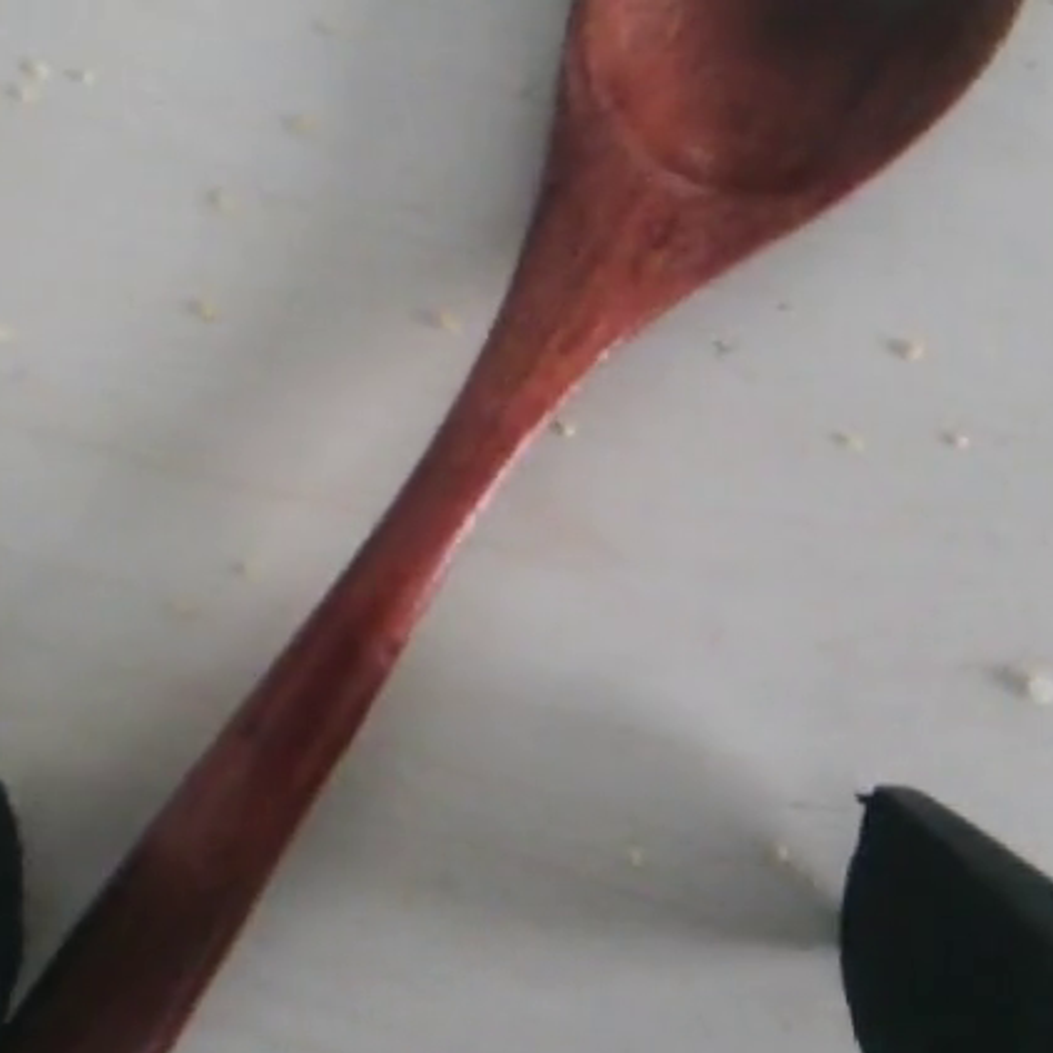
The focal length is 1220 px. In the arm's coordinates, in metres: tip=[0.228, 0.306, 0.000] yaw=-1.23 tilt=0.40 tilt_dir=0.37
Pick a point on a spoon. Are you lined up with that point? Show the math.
Spoon: pixel (718, 123)
Going straight down, the gripper lands at: (442, 855)
Offset right in the image ≈ 0.025 m
Offset up in the image ≈ 0.075 m
Image right, in the arm's axes = (cos(yaw), sin(yaw)) = (cos(-1.23), sin(-1.23)) = (0.334, -0.942)
Image up, in the arm's axes = (-sin(yaw), cos(yaw)) = (0.942, 0.334)
Move = offset right * image right + offset up * image up = 0.025 * (0.334, -0.942) + 0.075 * (0.942, 0.334) = (0.079, 0.001) m
Goal = tip + move = (0.228, 0.306) + (0.079, 0.001) = (0.307, 0.307) m
Distance to move = sqrt(0.079^2 + 0.001^2) = 0.079 m
Lined up (within 0.02 m)? 0.079 >= 0.02, so no
